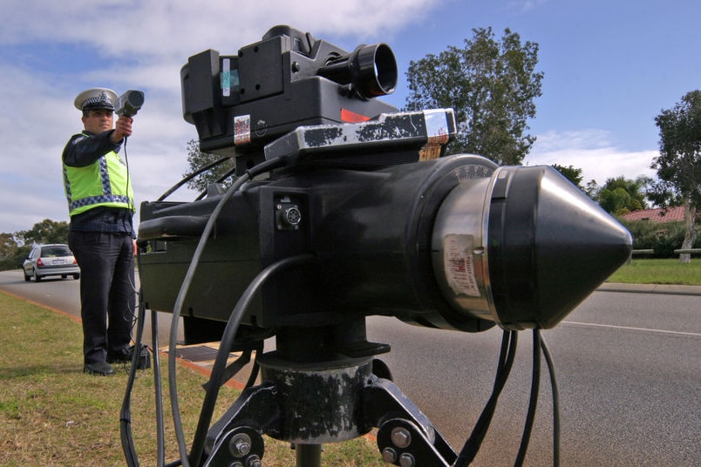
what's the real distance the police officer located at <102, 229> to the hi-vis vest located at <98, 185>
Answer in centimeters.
28.4 cm
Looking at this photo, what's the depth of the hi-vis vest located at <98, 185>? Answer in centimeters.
458.0 cm
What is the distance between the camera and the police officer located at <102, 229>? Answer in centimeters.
458.4 cm
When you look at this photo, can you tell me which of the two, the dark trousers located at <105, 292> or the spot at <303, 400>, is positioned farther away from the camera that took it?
the dark trousers located at <105, 292>
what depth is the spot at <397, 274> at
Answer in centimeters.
171.9 cm
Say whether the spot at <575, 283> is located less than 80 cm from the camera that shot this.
no
